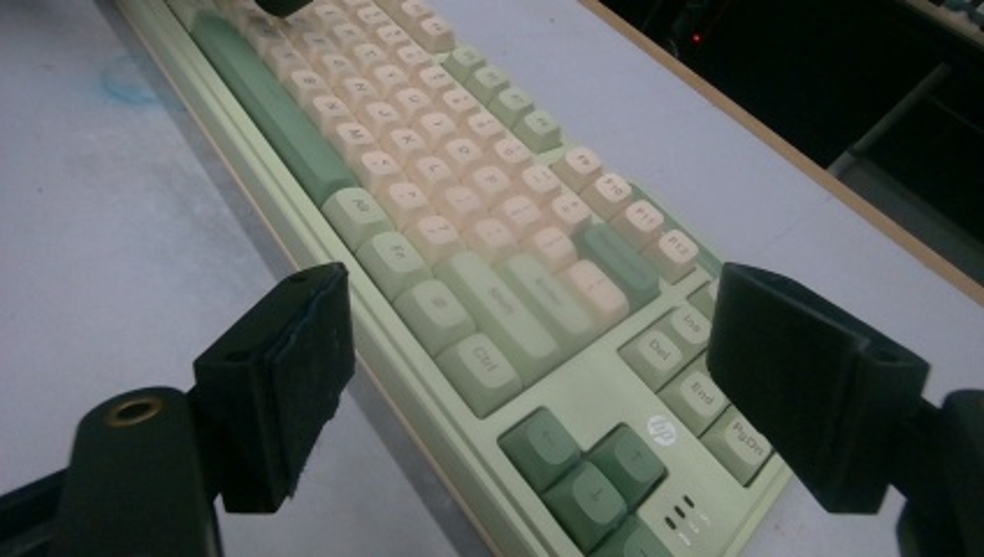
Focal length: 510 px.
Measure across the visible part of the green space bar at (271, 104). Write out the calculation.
Real size ≈ 1.7 cm
Edges: (254, 118), (287, 92)
Apparent size = √((287 - 254)² + (118 - 92)²) = 42 px
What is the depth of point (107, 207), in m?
0.18
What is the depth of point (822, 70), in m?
1.45
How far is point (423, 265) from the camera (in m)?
0.17
